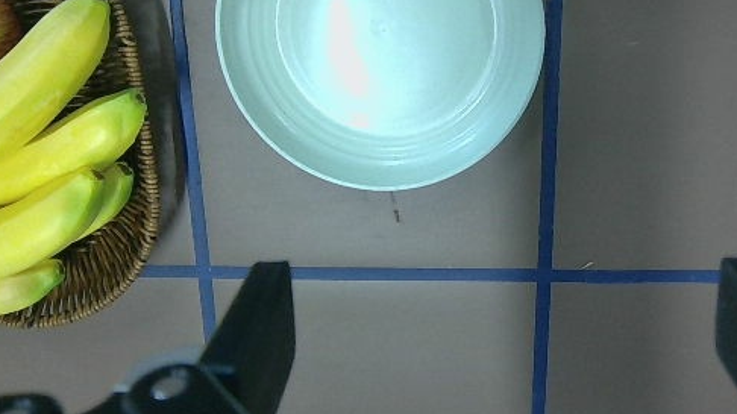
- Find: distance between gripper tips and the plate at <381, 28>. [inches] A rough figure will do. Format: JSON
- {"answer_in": 12}
